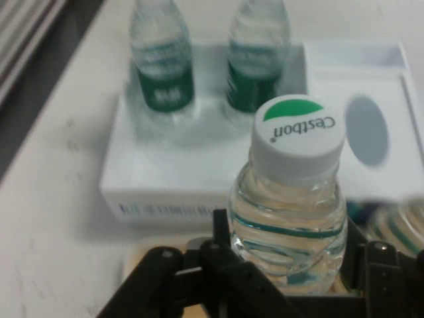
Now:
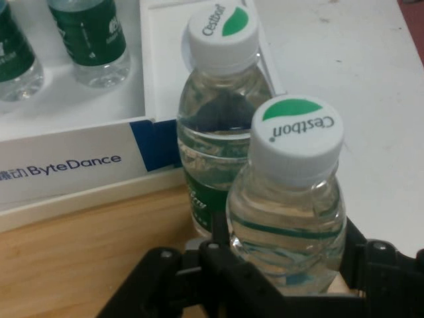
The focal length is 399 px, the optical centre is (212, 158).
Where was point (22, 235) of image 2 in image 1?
hidden
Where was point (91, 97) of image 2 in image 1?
[235, 136]
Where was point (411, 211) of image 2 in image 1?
out of view
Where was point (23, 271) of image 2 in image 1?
hidden
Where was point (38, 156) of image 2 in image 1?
[214, 204]
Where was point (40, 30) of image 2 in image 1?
[198, 66]
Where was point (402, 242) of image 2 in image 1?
out of view
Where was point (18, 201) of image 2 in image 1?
[177, 228]
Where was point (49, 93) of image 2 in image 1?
[197, 125]
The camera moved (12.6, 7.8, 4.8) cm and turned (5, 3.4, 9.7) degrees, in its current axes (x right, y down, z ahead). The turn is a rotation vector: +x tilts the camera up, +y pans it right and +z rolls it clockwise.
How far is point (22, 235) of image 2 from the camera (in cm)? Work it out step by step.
In image 1: hidden, so can't triangulate
Estimated depth ≈ 33.6 cm
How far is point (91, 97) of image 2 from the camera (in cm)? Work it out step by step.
In image 1: (235, 136)
Lens distortion: small
Corrected for the turn = (235, 136) rotated by (-5, -3.4, -9.7) degrees = (210, 169)
Shift in x = 210 - 91 = 119 px
Pixels from centre = 210 - 212 = -2 px
Depth = (focal length · move right - pixels from centre · move ahead) / shift = (399 · 12.6 - (-2) · 4.8) / 119 = (5027.4 - (-9.6)) / 119 = 5037 / 119 = 42.3 cm
